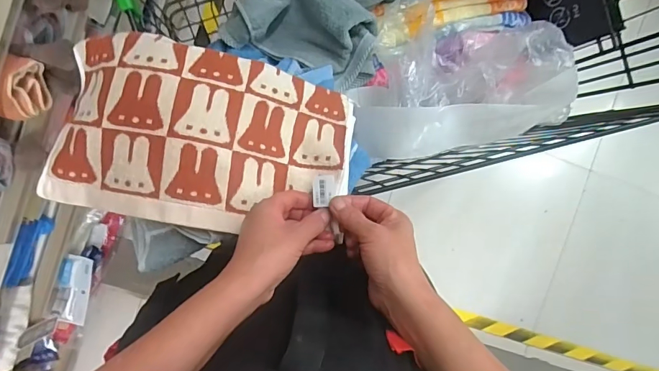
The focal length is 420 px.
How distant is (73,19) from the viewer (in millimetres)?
643

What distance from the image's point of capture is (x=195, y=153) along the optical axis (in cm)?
42.1

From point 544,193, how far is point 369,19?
92.9 cm

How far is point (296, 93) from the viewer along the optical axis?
18.59 inches

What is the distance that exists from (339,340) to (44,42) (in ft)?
1.98

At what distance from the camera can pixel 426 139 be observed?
56.0cm

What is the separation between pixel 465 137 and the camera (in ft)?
1.90

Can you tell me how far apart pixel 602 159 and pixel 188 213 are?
138.7 cm

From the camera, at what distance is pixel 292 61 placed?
546 millimetres

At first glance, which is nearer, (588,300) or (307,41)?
(307,41)

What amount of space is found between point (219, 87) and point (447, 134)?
30.3cm

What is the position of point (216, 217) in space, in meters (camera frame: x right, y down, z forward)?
(-0.115, 0.032, 0.426)

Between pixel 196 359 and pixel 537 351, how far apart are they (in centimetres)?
131.8

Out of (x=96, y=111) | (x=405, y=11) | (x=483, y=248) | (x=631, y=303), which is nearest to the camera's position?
(x=96, y=111)

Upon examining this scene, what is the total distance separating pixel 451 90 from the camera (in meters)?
0.58

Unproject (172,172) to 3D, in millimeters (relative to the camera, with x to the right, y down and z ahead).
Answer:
(-156, -13, 419)

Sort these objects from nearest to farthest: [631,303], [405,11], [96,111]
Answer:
1. [96,111]
2. [405,11]
3. [631,303]

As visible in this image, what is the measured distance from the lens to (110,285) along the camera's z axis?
3.877ft

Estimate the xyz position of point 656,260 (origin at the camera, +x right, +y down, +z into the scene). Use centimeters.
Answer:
(110.5, 25.4, 142.4)

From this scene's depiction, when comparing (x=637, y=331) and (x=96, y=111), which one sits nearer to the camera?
(x=96, y=111)

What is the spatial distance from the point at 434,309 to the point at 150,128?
0.32 m

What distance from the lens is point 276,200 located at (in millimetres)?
411
